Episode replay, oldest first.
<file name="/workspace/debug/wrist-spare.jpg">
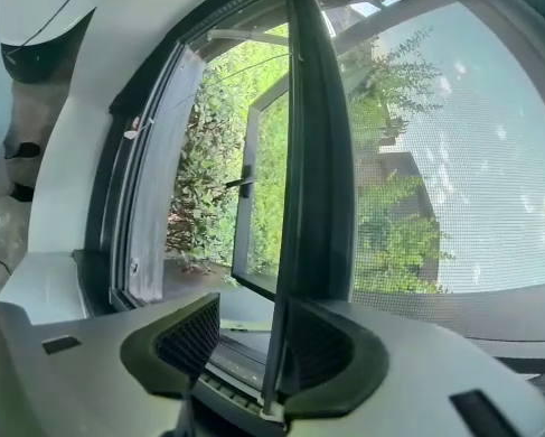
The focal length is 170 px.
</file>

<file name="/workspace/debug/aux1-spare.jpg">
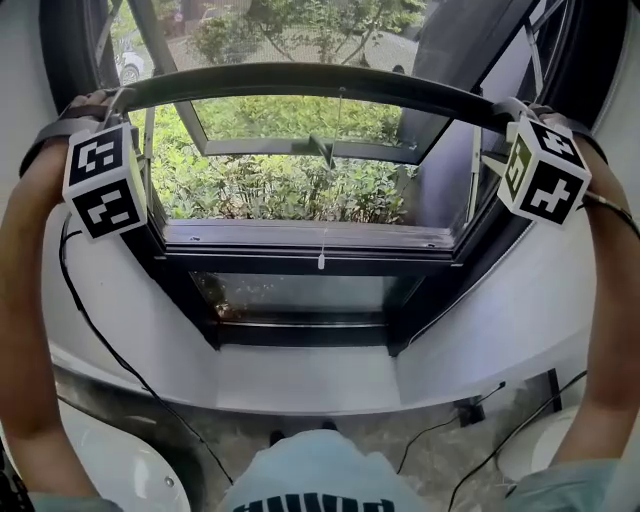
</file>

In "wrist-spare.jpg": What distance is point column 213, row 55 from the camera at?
Approx. 393 mm

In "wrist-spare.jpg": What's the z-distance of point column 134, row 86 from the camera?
Approx. 454 mm

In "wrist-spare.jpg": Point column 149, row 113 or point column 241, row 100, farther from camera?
Point column 241, row 100

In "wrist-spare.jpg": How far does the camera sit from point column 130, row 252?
Approx. 254 mm

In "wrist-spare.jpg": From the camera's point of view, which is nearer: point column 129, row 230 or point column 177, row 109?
Point column 129, row 230

